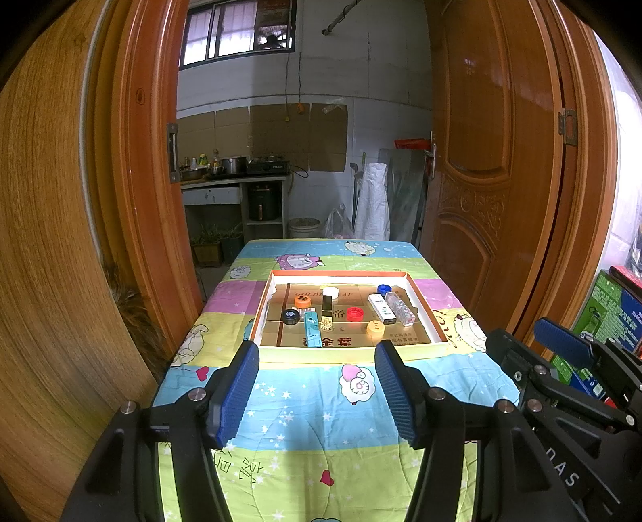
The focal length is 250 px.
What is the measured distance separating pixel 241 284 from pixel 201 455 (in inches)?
19.94

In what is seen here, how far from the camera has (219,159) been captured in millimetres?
2093

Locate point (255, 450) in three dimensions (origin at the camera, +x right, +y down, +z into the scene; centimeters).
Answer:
(-7.3, 20.6, 20.7)

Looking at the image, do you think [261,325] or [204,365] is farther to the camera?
[261,325]

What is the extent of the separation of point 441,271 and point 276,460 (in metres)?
1.090

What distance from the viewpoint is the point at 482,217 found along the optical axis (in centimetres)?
73.6

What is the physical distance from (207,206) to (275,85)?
50.51 inches

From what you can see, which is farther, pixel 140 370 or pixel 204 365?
pixel 204 365

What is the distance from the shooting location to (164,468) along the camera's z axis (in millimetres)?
157

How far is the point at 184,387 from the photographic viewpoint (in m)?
0.271

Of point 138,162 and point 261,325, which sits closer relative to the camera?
point 138,162

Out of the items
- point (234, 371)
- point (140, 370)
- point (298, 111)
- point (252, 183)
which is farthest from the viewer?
point (298, 111)

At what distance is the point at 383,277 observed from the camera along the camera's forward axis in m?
0.532

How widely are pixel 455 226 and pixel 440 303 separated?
0.618 m

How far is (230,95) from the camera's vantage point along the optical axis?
6.079 ft

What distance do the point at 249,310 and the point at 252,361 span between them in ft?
1.190

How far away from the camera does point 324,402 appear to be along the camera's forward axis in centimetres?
27.4

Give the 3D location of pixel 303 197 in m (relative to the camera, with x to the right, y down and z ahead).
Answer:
(-0.166, -0.601, 2.295)

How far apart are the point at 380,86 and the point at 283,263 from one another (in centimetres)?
221.0

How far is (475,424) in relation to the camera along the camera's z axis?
2.28 inches

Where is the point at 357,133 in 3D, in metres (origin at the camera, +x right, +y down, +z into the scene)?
(0.340, -1.207, 2.094)

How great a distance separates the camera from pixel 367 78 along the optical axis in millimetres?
1860

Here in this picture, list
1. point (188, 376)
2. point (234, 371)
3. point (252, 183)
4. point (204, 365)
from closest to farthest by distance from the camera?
point (234, 371) → point (188, 376) → point (204, 365) → point (252, 183)
